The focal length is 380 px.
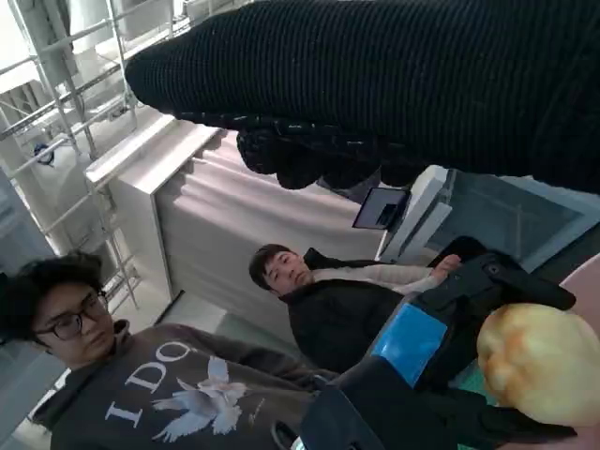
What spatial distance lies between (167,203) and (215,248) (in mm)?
646

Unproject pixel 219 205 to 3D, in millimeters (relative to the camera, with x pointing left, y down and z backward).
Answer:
(765, -173, -3648)

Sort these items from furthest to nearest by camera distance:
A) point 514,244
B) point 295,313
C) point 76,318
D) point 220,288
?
point 220,288, point 514,244, point 295,313, point 76,318

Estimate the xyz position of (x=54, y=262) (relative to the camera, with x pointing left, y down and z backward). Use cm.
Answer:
(49.3, 7.9, -75.7)

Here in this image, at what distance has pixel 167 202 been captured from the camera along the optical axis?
355.1cm

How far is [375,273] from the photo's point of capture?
62.16 inches

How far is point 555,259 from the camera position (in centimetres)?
189.6

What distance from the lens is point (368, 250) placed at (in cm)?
354.6

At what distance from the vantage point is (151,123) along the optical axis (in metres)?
3.441

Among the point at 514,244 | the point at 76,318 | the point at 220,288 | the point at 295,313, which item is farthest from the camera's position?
the point at 220,288

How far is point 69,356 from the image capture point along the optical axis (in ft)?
2.507

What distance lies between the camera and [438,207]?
1.493m

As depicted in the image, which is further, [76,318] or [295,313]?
[295,313]

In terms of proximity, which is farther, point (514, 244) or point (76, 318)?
point (514, 244)

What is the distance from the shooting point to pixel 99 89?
119.40 inches

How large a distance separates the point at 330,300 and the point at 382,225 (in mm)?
754

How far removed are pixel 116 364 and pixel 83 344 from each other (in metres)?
0.080

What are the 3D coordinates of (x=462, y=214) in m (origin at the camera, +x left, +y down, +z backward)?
(-0.860, -0.050, -1.972)

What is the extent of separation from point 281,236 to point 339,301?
91.23 inches

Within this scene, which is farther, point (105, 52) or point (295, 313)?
point (105, 52)

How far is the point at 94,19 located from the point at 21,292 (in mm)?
2702

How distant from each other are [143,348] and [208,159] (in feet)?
10.385

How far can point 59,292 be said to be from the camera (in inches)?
29.24
